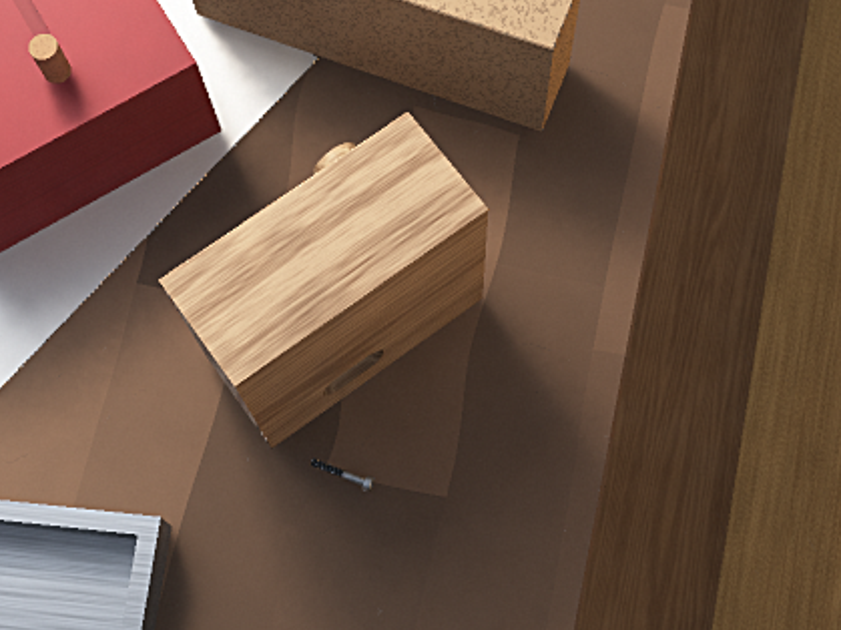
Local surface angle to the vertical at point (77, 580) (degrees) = 90
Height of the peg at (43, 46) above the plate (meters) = 0.02
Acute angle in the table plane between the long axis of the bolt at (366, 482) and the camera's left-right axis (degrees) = 22
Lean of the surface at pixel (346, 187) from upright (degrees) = 90
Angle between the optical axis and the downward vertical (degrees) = 18
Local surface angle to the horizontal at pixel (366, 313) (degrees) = 90
